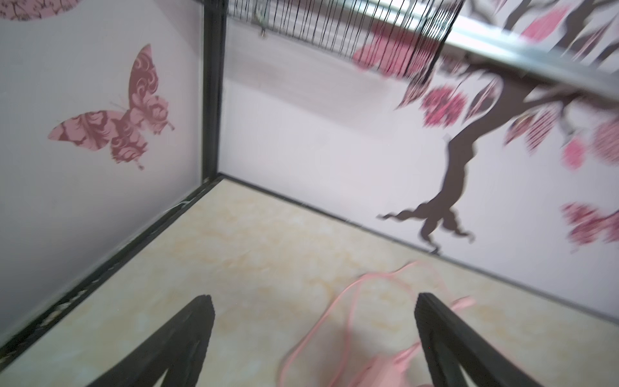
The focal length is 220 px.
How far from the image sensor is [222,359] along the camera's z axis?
0.26 metres

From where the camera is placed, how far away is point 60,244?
292 mm

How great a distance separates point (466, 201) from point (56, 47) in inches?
28.63

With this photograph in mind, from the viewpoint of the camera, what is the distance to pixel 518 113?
16.83 inches

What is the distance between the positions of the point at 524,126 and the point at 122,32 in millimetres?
698

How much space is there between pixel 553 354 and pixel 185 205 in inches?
29.58

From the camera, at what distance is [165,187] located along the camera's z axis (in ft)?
1.48

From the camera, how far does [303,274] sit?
1.281 ft

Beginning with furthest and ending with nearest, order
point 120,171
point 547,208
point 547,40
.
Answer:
point 547,208 > point 547,40 > point 120,171

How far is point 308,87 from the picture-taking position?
1.541ft

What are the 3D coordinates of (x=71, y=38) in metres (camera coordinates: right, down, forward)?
(-0.265, -0.149, 0.236)

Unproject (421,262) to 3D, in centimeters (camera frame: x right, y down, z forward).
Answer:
(25.4, 17.1, 50.6)

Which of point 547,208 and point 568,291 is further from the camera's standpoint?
point 568,291

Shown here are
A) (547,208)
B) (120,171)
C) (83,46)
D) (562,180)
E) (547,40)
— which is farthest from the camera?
(547,208)

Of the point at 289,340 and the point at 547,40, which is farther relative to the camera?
the point at 547,40

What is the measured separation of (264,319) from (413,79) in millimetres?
480

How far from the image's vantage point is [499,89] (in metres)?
0.41

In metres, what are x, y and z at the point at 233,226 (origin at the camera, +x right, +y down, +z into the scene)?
(-0.159, 0.079, 0.435)

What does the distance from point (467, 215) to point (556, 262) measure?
0.26 m

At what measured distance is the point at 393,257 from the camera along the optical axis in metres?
0.49

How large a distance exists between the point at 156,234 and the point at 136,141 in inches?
5.87

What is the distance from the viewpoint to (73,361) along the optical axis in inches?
8.91
